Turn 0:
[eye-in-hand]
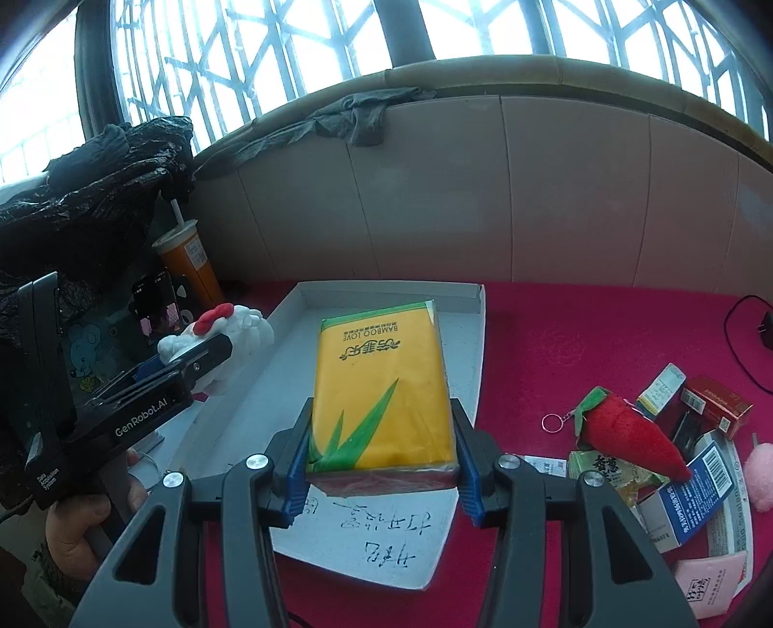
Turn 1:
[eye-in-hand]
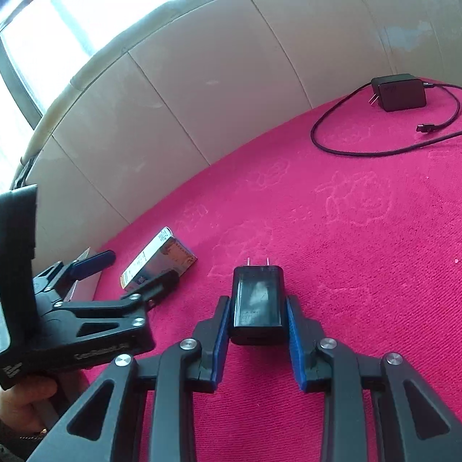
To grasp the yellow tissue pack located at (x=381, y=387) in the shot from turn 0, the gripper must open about 4.7 centimeters.
